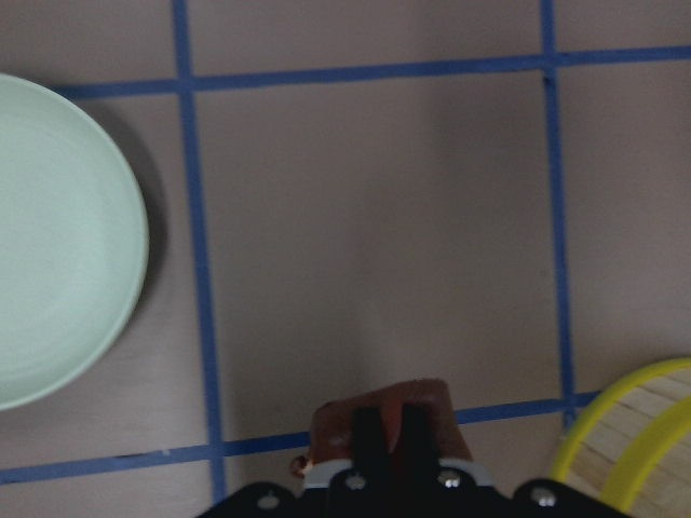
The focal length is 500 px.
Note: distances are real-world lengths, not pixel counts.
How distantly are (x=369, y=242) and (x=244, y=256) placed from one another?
8.3 centimetres

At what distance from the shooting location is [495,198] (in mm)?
342

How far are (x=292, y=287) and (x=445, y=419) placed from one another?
19.3cm

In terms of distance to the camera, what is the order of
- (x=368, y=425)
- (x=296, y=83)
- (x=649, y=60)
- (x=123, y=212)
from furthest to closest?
(x=649, y=60) > (x=296, y=83) > (x=123, y=212) > (x=368, y=425)

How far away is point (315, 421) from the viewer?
174 mm

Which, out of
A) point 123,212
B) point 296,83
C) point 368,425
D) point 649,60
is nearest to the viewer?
point 368,425

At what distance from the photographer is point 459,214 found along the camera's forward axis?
340mm

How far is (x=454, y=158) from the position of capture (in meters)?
0.338

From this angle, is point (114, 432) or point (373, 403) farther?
point (114, 432)

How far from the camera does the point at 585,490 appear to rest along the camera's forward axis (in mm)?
312

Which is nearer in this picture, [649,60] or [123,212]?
[123,212]

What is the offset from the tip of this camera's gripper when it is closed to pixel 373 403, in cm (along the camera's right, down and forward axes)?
(-0.4, -1.1, 0.4)

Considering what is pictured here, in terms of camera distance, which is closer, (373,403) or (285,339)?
(373,403)

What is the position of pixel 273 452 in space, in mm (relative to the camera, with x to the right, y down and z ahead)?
(-51, 129, 330)

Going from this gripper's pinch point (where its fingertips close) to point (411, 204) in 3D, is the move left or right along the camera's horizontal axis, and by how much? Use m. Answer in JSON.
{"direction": "right", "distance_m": 0.030}

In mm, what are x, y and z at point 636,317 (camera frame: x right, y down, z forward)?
(203, 42, 353)

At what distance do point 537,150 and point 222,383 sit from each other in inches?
10.38

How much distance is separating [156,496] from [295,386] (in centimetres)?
11.4

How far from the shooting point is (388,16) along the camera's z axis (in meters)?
0.333

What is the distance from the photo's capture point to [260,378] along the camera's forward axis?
0.328 meters

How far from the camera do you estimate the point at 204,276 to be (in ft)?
1.062

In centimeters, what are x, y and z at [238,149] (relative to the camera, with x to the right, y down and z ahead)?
(-7.3, -7.1, 32.5)

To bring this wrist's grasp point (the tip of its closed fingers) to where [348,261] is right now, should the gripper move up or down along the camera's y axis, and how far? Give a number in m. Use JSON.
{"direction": "up", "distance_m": 0.056}

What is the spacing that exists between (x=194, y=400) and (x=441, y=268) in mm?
184

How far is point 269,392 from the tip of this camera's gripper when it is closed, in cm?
18.3

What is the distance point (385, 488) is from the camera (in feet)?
0.379

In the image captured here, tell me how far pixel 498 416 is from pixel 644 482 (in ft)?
0.312
